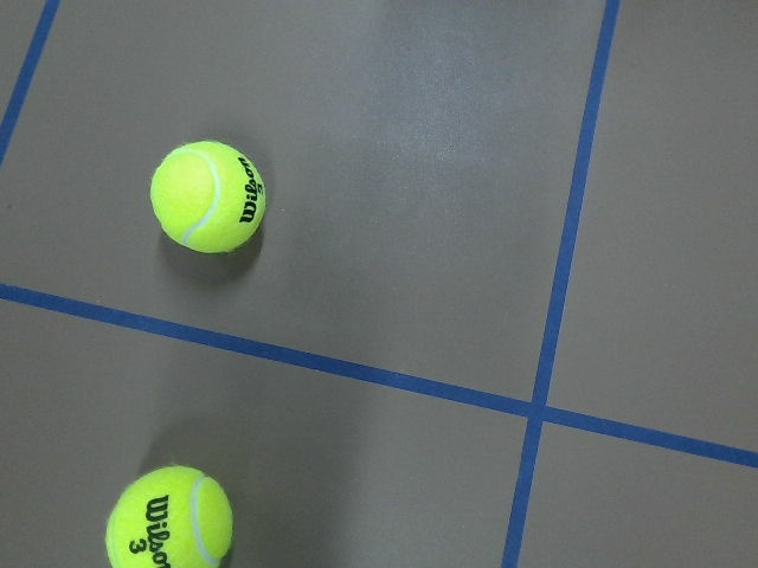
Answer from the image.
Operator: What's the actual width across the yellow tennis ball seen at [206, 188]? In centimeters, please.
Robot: About 6.6 cm
